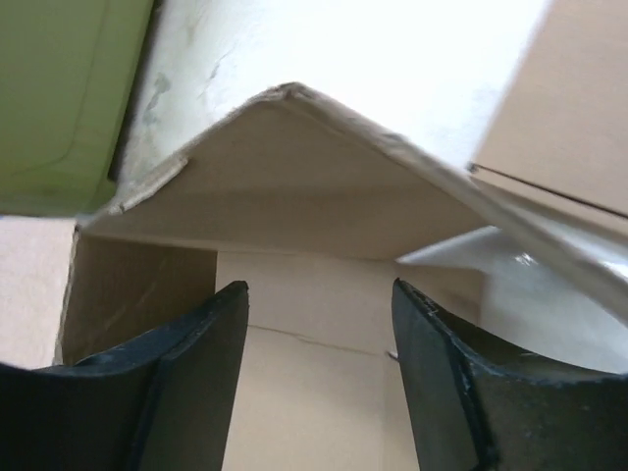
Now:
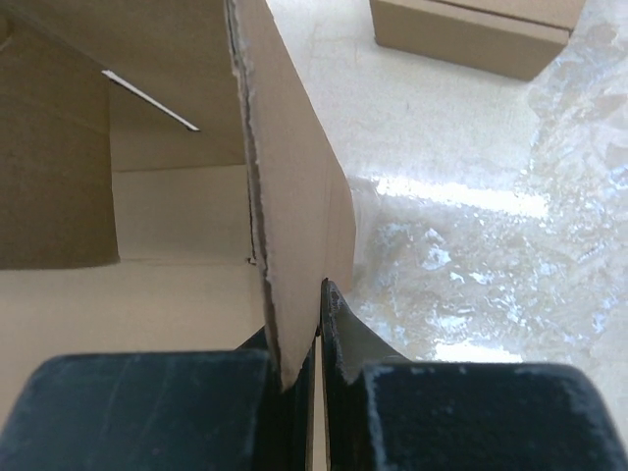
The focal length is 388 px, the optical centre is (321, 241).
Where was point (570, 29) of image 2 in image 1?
out of view
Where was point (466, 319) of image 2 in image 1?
out of view
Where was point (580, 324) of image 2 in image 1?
out of view
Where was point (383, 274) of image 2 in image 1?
hidden
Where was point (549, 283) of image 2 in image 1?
out of view
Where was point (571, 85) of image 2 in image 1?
out of view
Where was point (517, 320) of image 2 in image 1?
out of view
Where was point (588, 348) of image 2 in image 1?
out of view
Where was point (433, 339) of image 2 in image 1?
out of view
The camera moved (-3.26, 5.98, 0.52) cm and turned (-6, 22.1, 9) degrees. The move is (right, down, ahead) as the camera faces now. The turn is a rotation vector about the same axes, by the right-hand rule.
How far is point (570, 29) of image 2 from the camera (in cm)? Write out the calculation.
In image 1: out of view, so can't triangulate
Depth ~ 16.3 cm
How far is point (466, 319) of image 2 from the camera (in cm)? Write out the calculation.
In image 1: out of view, so can't triangulate
Depth ~ 22.7 cm
